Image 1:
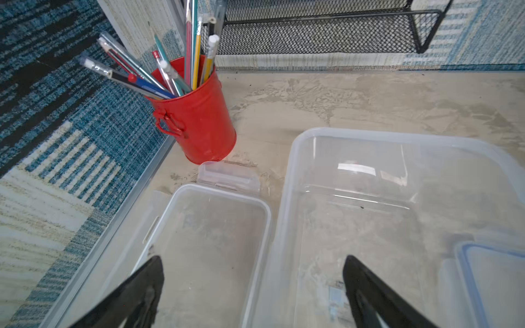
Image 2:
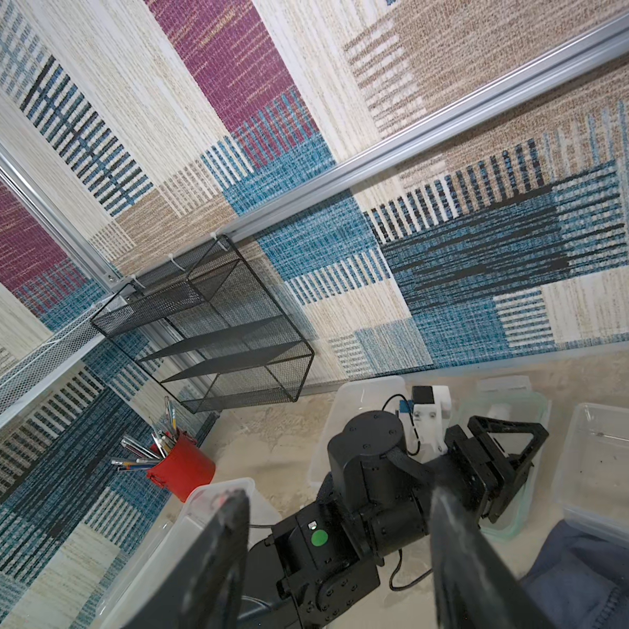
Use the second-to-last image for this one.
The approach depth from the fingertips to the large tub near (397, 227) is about 8.0 centimeters.
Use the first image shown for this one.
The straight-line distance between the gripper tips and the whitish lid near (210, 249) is 13.8 centimeters.
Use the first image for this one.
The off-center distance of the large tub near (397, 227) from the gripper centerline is 15.2 centimeters to the right.
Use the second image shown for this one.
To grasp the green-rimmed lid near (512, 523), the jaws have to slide right.
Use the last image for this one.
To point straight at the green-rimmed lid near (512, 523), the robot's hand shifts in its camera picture down.
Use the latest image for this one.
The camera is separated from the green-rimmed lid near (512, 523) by 42.5 centimeters.
